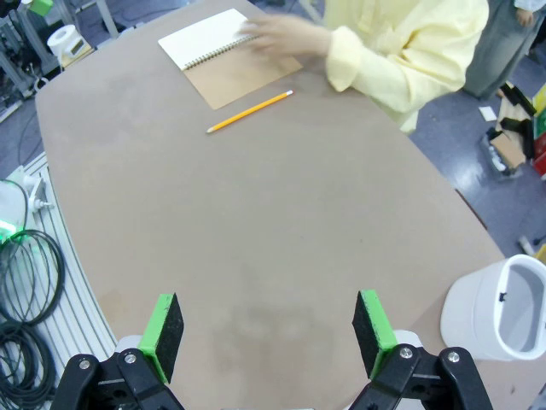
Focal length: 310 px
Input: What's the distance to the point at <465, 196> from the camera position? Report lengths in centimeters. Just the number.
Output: 149.6
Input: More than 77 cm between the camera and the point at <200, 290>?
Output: no
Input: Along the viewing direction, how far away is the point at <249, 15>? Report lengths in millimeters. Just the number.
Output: 649
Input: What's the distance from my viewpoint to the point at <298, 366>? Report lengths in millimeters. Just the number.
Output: 388
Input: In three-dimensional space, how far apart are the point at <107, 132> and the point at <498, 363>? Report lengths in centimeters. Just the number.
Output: 81.9
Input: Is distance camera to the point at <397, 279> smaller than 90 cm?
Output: yes
